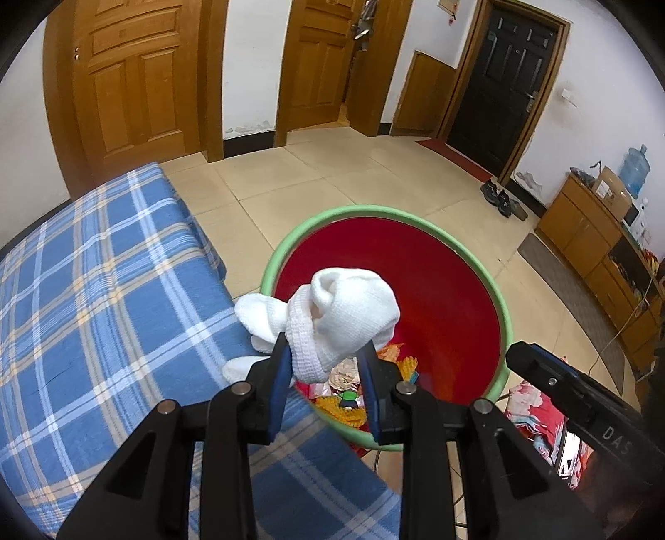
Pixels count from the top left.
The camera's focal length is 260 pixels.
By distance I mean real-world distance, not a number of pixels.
The direct distance between the spot at pixel [234, 137] and the spot at pixel [497, 176] works out to 2.43 meters.
The direct distance between the spot at pixel [472, 87] and the spot at pixel [210, 377] works out to 3.04 meters.
The direct distance between the spot at pixel [348, 258] and the spot at pixel [255, 85] works out to 1.38 meters.
